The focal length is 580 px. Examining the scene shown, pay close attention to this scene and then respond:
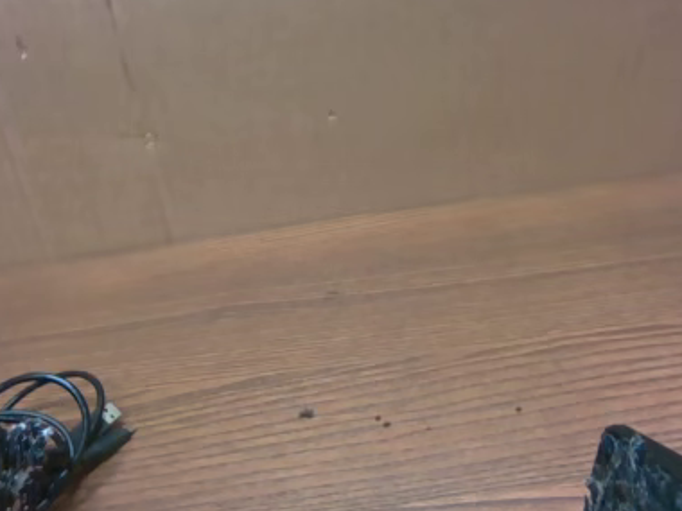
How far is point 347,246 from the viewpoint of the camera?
1.896 feet

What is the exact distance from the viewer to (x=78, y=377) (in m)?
0.430

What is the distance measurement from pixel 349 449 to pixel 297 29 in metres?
0.399

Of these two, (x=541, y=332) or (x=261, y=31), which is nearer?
(x=541, y=332)

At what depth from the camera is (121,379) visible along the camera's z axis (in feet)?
1.408

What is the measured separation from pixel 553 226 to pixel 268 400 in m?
0.324

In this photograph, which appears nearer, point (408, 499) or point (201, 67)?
point (408, 499)

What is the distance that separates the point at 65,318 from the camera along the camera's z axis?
0.522 m

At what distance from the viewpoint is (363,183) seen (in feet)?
2.069

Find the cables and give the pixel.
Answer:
(47, 411)

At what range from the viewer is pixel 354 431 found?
353mm

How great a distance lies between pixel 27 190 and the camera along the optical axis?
615 mm

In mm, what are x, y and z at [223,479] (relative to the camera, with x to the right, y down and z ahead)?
(-67, 128, 333)

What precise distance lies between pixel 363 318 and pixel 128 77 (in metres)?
0.341

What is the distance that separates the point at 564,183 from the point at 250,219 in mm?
345

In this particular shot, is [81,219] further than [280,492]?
Yes

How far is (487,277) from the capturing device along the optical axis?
0.491m

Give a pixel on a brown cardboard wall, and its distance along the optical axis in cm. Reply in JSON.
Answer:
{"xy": [372, 81], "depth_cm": 58.3}

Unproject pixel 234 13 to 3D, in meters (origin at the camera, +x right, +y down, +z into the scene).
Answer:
(-0.103, -0.233, 0.547)
